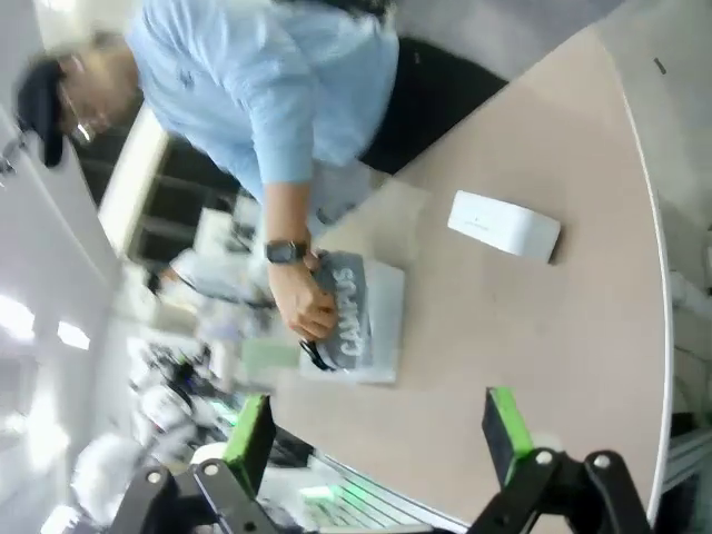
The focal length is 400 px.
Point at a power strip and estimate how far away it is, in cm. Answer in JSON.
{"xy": [504, 225], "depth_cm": 39.3}
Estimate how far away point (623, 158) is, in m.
0.334
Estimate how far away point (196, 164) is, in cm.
488.6
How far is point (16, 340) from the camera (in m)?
2.079
